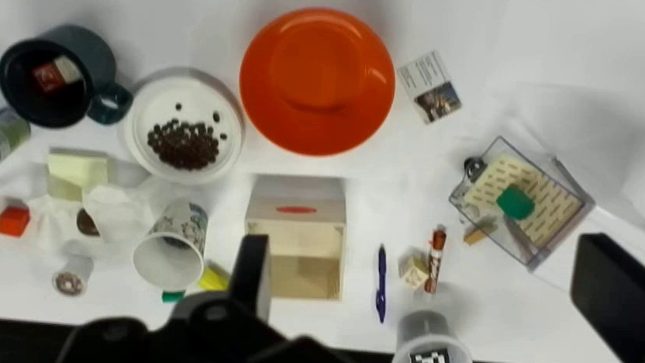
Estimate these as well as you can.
Prompt: Between the red packet at (47, 77) and the wooden box at (295, 200), which is nearer the lens?
Response: The red packet.

Prompt: The dark green mug at (95, 53) to the printed card at (429, 86), how far?
Response: Roughly 15.3in.

Prompt: How much distance separates the camera from the dark green mug at (95, 53)?
Response: Roughly 25.2in.

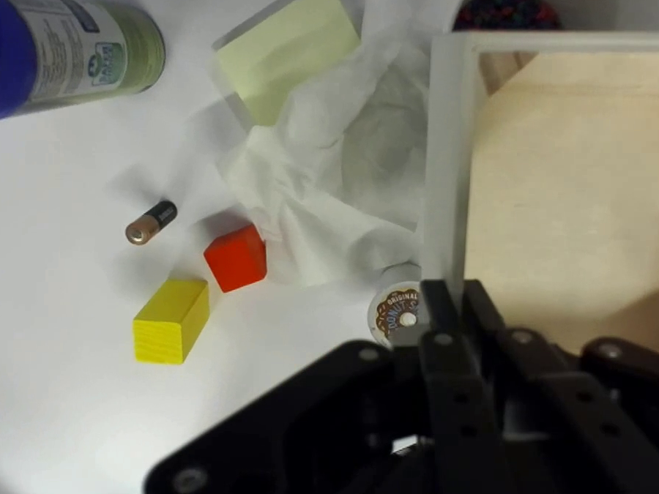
Prompt: Between the spray bottle at (75, 47) and the red block at (237, 258), which is nearer the lens?
Response: The spray bottle.

Prompt: The spray bottle at (75, 47) to the battery at (151, 222), how far?
Response: Roughly 4.4in.

Prompt: How much distance separates the camera from the battery at (151, 222)?
Response: Roughly 12.2in.

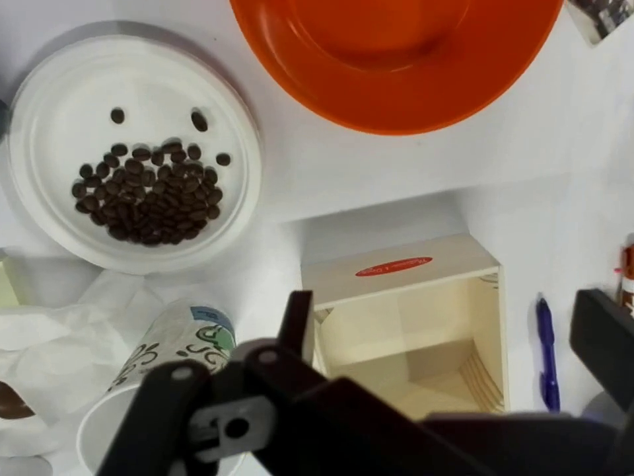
Prompt: Between the orange bowl at (349, 99) and the purple pen at (548, 357), which is nearer the lens?
Response: The orange bowl.

Prompt: The paper cup at (181, 338) to the orange bowl at (349, 99), how far?
Response: Roughly 6.8in.

Prompt: How much distance separates the camera from the pale wooden box at (455, 259)?
Response: Roughly 12.6in.

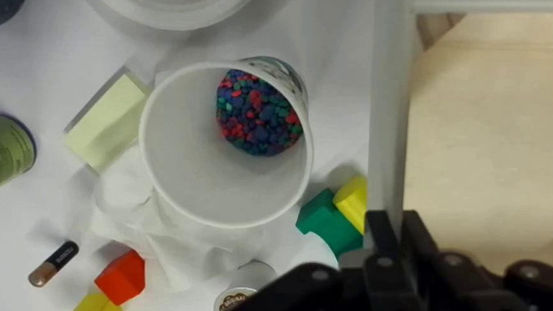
Prompt: Between the paper cup at (174, 145) and the green block at (329, 228), which is nearer the lens?
Response: The paper cup.

Prompt: The point at (524, 82) to the paper cup at (174, 145), how far?
Response: Roughly 7.1in.

Prompt: How much distance separates the camera from the yellow block at (352, 201)?
Response: Roughly 12.9in.

